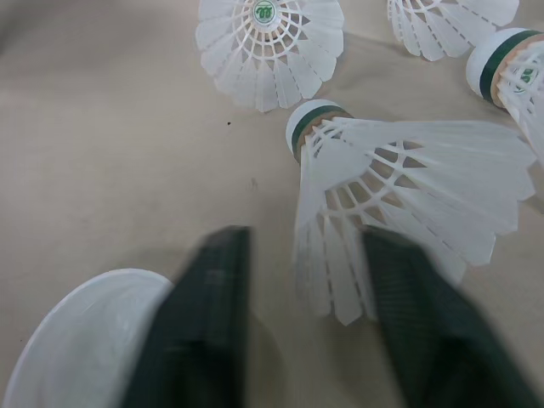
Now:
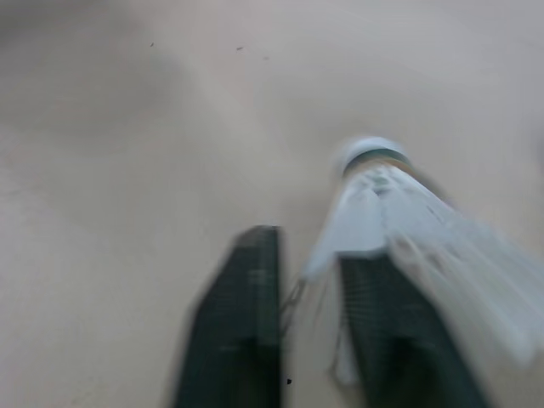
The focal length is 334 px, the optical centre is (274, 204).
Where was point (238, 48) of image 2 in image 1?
out of view
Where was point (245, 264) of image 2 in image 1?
on the gripper
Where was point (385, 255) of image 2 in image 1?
on the gripper
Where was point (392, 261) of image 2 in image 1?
on the gripper
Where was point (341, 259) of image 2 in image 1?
on the gripper
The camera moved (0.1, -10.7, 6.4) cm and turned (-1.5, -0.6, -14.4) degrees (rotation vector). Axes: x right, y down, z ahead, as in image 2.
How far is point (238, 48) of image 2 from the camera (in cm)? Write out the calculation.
In image 1: out of view, so can't triangulate
Estimated depth ~ 17.7 cm
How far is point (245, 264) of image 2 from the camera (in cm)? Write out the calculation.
In image 1: it moves with the camera, so can't triangulate
Estimated depth ~ 7.0 cm
